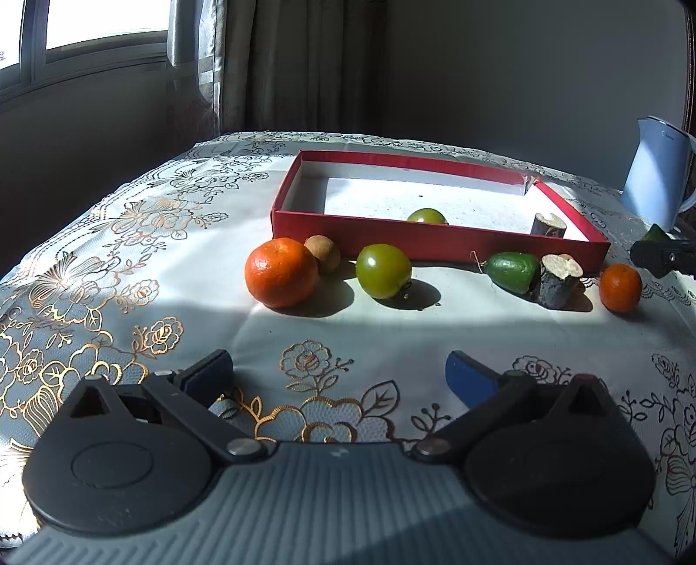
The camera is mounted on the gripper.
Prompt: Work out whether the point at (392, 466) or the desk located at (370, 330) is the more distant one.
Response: desk located at (370, 330)

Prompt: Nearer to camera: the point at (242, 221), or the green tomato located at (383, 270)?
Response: green tomato located at (383, 270)

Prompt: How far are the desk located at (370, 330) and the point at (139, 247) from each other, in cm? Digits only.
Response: 20.7

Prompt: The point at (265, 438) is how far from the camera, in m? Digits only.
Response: 0.119

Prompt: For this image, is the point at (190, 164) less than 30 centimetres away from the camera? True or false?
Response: False

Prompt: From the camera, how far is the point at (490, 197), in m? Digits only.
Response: 0.370

